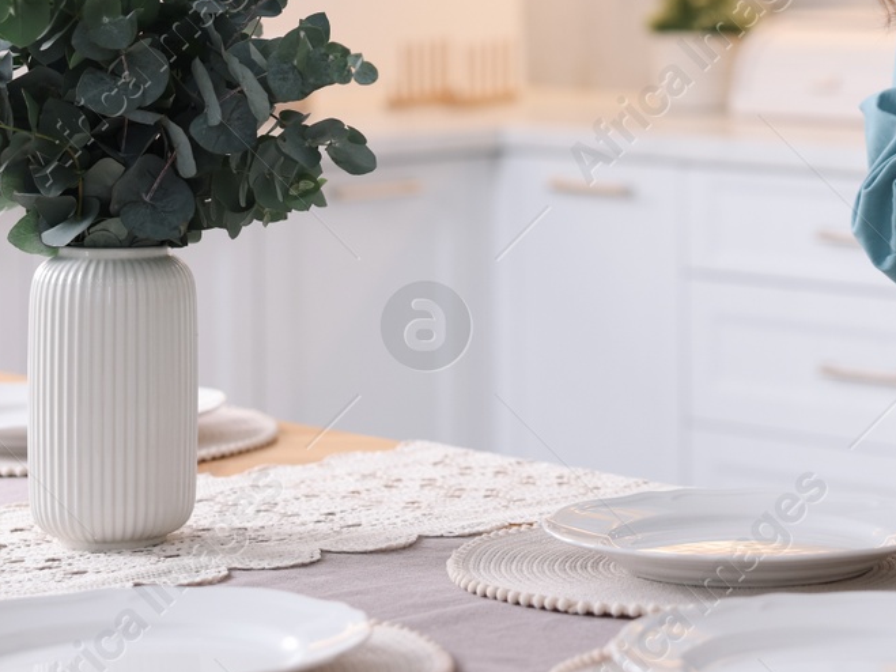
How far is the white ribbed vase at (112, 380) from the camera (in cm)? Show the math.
Endpoints: (112, 249), (112, 549)
Physical size ~ 18.6 cm
Size in the image = 549 - 249 = 300 px
Focal length ~ 2340 px
Distance = focal length * physical size / size in the image = 2340 * 18.6 / 300 = 145.1 cm
